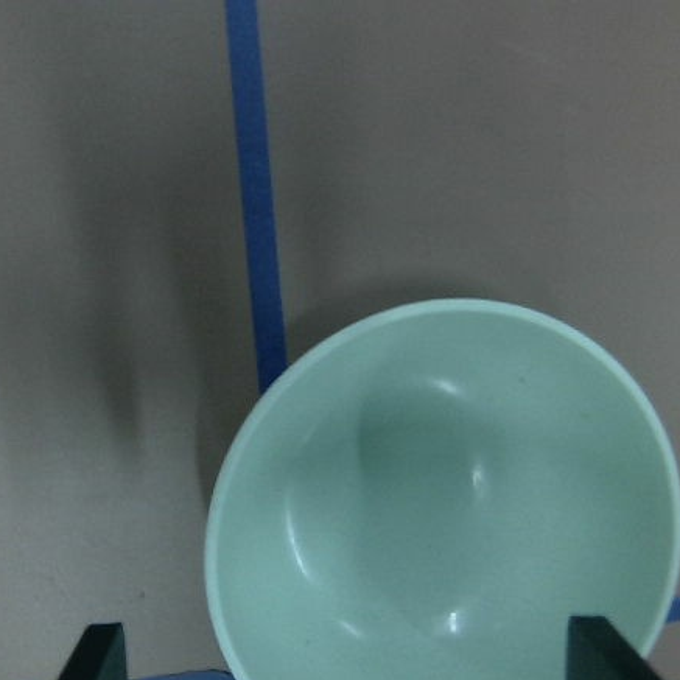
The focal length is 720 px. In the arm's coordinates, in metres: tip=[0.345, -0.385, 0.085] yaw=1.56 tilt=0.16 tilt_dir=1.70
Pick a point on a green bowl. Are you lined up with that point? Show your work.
Green bowl: at (453, 483)
Where the gripper would land: (291, 536)
Gap right in the picture ≈ 0.054 m
Gap up in the picture ≈ 0.014 m
Picture right, in the arm's axes = (cos(yaw), sin(yaw)) = (cos(1.56), sin(1.56)) = (0.011, 1.000)
Picture up, in the arm's axes = (-sin(yaw), cos(yaw)) = (-1.000, 0.011)
Move = gap right × picture right + gap up × picture up = 0.054 × (0.011, 1.000) + 0.014 × (-1.000, 0.011) = (-0.013, 0.054) m
Target = tip + move = (0.345, -0.385) + (-0.013, 0.054) = (0.332, -0.331) m
Distance to move = √((-0.013)² + 0.054²) = 0.056 m
Lined up (within 0.02 m)? 0.056 ≥ 0.02, so no
